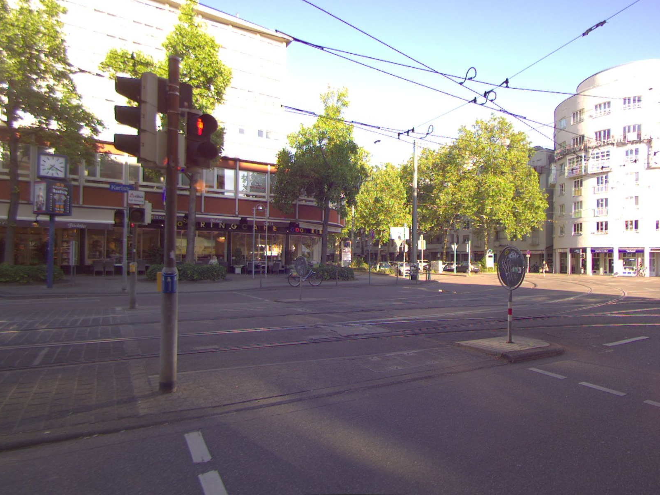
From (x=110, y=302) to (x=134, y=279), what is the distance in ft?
32.0

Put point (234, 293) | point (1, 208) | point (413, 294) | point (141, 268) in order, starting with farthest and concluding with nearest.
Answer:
point (141, 268), point (1, 208), point (234, 293), point (413, 294)

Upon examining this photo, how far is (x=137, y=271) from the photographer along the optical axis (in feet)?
91.4

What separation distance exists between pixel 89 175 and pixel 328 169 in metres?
17.1

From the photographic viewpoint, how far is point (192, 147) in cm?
426

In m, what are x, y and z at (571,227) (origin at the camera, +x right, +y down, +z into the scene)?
(35.74, -2.92, 57.87)

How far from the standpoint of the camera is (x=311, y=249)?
36.2 metres

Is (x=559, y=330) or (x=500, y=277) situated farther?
(x=559, y=330)

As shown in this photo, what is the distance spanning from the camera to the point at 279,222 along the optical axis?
3036 cm

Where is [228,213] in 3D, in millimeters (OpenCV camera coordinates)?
(-6965, -2251, 28568)

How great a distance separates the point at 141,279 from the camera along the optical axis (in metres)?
22.7

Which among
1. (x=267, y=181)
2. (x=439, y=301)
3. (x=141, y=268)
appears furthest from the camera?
(x=267, y=181)

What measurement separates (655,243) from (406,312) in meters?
53.6

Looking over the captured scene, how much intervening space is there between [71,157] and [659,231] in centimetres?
5700

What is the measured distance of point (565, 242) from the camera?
53.1 m

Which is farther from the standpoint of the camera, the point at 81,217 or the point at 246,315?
the point at 81,217

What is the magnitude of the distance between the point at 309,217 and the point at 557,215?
4097cm

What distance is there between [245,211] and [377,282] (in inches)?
440

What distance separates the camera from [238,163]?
28.9 meters

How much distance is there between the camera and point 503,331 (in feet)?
24.4

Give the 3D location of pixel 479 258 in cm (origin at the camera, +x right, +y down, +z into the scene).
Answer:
(2665, 193, 7058)

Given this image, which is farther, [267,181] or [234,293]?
[267,181]

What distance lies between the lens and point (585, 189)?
164 ft
